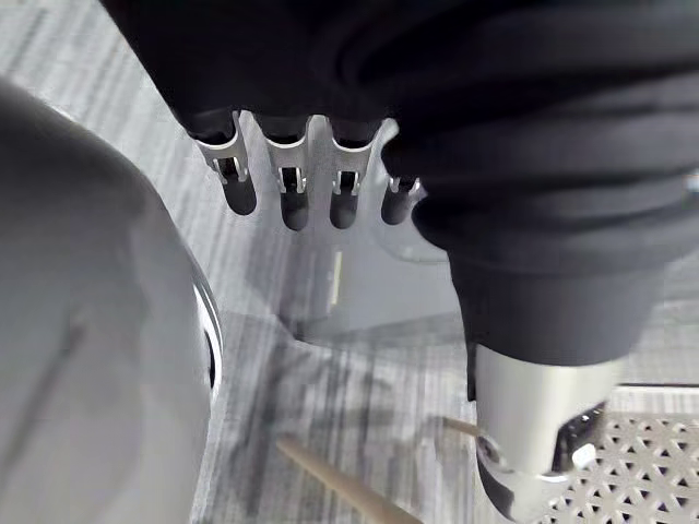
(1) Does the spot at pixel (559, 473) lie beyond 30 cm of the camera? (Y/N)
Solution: N
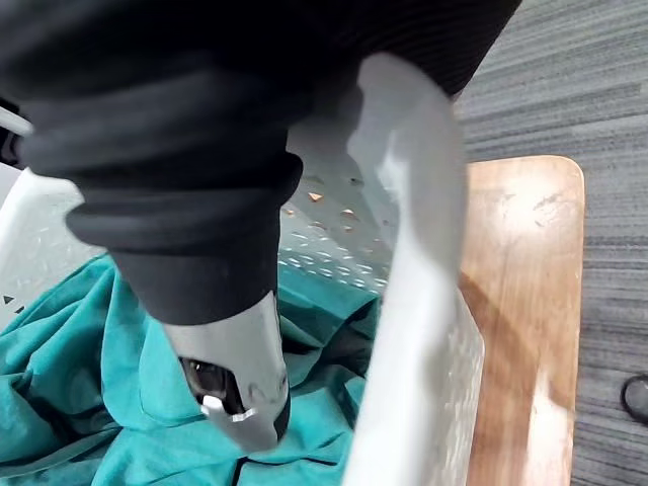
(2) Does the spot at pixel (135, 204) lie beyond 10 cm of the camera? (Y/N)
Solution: N
